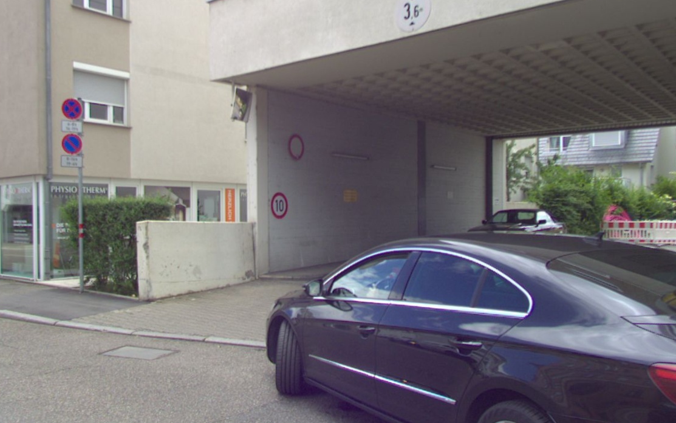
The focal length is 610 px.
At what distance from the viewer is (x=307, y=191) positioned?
45.6ft

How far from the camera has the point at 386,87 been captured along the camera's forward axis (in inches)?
525

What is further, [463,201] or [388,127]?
[463,201]

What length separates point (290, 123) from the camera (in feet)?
44.1

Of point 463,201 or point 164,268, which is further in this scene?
point 463,201

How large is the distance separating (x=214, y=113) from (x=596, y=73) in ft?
33.7

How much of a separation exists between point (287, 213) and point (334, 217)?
178 centimetres

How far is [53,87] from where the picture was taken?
45.6ft

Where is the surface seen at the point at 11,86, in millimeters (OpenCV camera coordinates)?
(-8120, -3028, 14269)

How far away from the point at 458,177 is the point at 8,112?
44.4ft

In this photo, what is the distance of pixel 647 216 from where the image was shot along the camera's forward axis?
3285cm

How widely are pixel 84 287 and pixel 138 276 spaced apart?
207 cm

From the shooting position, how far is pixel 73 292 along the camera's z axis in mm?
11783

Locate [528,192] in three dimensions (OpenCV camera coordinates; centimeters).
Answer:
(846, -80, 2863)

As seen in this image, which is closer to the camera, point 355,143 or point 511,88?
point 511,88

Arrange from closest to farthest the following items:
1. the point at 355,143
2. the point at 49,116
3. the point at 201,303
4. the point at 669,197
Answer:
1. the point at 201,303
2. the point at 49,116
3. the point at 355,143
4. the point at 669,197

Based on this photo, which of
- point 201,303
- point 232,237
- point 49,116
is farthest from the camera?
point 49,116

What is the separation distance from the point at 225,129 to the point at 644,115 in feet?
39.7

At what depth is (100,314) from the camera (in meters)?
9.21

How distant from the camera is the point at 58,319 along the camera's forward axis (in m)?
8.89

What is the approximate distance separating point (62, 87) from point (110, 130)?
1620 millimetres

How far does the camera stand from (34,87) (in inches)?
535

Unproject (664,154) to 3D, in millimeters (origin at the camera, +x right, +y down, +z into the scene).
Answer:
(23375, -4008, 47177)
